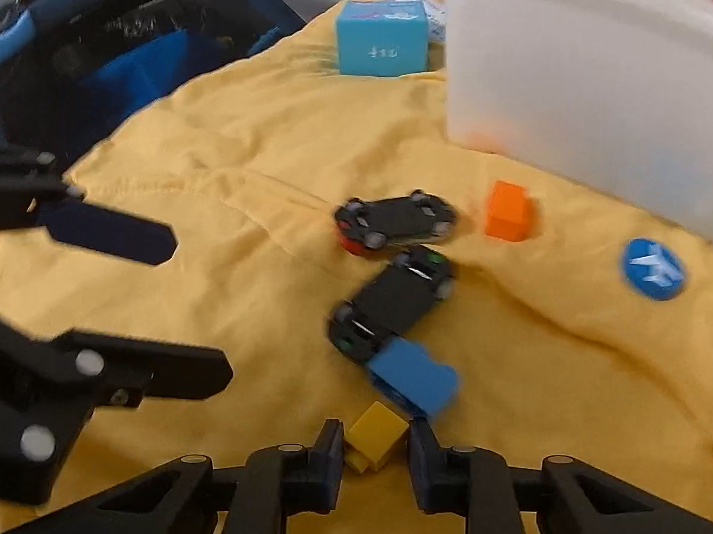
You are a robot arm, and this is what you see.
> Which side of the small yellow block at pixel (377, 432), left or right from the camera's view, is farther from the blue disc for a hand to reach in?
left
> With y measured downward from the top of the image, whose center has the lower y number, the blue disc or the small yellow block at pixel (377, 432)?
the blue disc
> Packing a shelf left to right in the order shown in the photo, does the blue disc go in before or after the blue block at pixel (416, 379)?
after
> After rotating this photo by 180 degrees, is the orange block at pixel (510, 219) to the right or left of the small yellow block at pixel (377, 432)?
left
